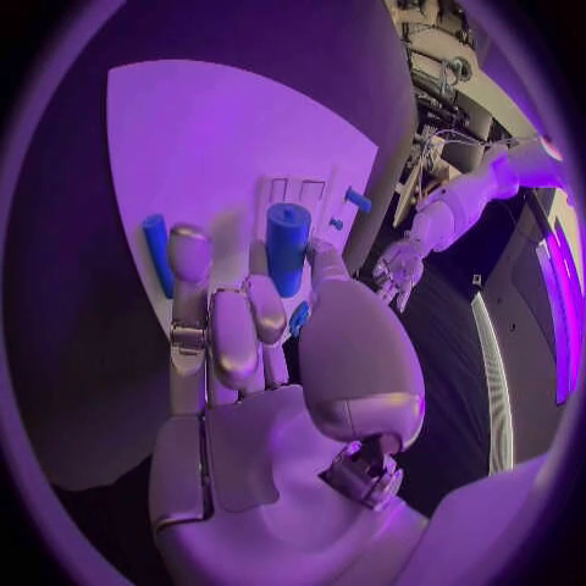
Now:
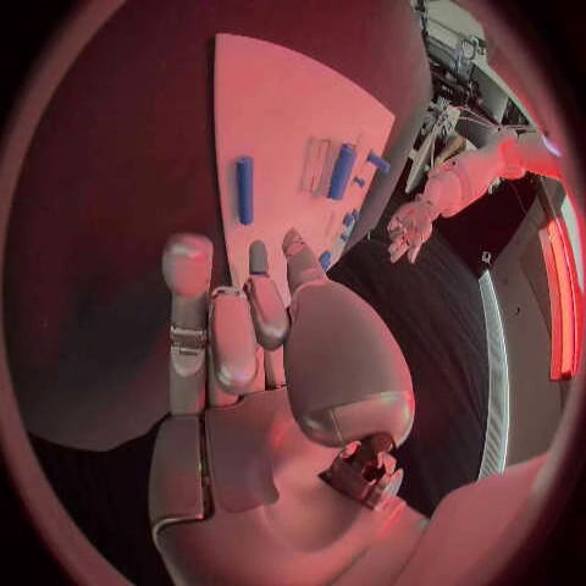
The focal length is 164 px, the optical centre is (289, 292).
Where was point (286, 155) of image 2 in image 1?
[226, 202]
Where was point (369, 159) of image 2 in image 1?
[347, 197]
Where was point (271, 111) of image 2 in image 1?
[196, 148]
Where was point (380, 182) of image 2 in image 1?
[361, 223]
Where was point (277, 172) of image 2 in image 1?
[216, 225]
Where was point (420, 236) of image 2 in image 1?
[410, 278]
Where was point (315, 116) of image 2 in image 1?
[266, 148]
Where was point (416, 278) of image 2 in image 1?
[407, 314]
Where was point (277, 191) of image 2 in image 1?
[220, 247]
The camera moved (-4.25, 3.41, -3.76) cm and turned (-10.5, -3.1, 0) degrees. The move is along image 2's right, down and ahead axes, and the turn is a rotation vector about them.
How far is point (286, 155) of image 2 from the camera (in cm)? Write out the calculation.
Match in image 1: (226, 202)
Lens distortion: too large to triangulate
Estimated depth ≈ 15.0 cm
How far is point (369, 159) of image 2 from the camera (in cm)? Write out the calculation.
Match in image 1: (347, 197)
Lens distortion: too large to triangulate
Estimated depth ≈ 25.4 cm
